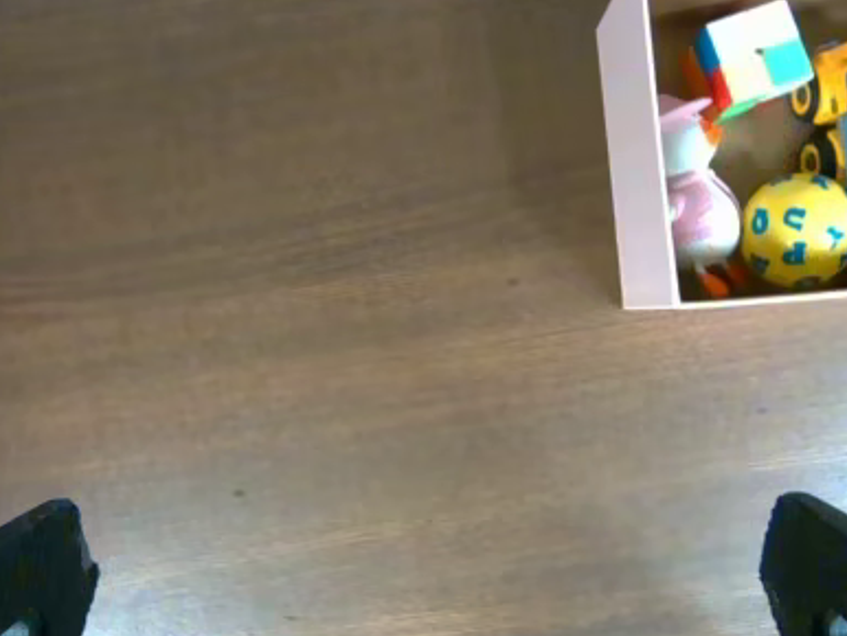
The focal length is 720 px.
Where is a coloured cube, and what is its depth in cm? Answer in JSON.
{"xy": [747, 60], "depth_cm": 41.0}
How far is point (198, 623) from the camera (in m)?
0.45
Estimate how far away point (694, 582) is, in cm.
44.8
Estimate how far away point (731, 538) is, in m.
0.45
